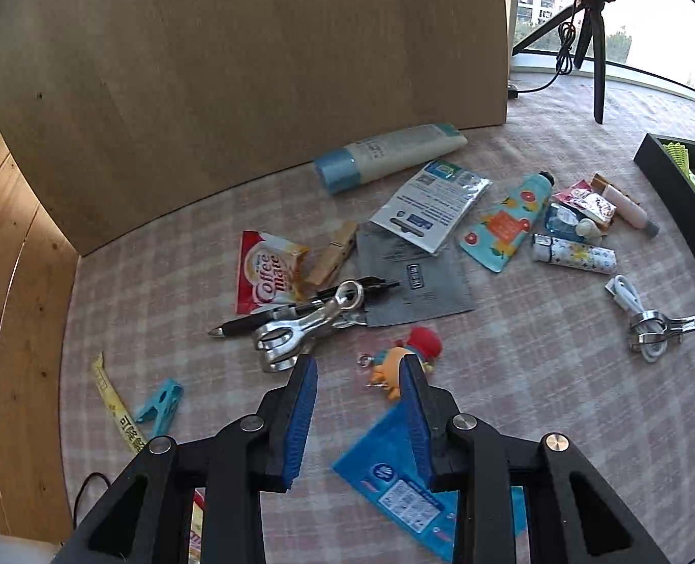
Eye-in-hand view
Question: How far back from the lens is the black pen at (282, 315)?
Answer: That's 21.6 cm.

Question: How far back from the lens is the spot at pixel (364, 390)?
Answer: That's 19.2 cm.

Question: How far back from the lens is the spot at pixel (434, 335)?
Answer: That's 18.8 cm.

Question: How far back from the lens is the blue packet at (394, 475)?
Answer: That's 16.0 cm.

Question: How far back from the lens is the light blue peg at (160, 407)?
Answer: That's 19.6 cm.

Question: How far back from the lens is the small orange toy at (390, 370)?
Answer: That's 17.9 cm.

